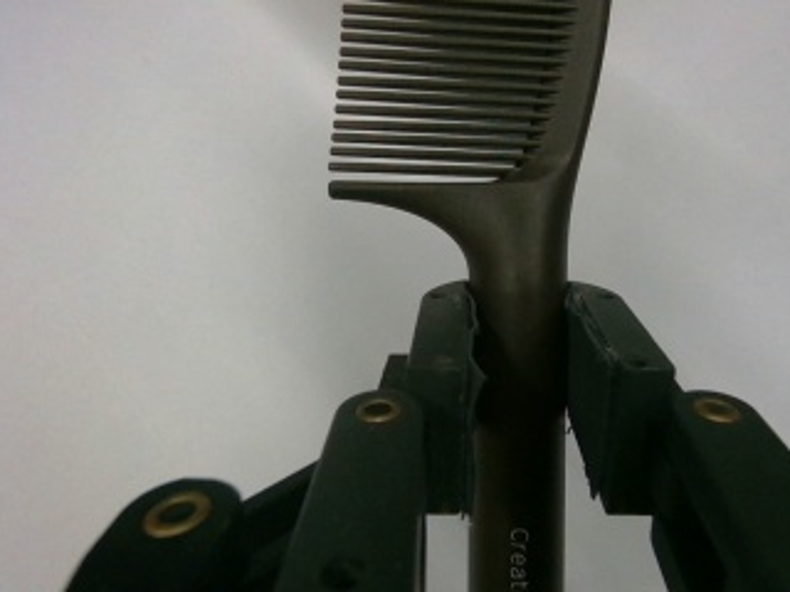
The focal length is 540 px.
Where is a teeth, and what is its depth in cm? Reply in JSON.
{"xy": [450, 62], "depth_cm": 9.1}
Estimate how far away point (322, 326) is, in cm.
18.0
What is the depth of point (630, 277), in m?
0.191
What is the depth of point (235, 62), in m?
0.219
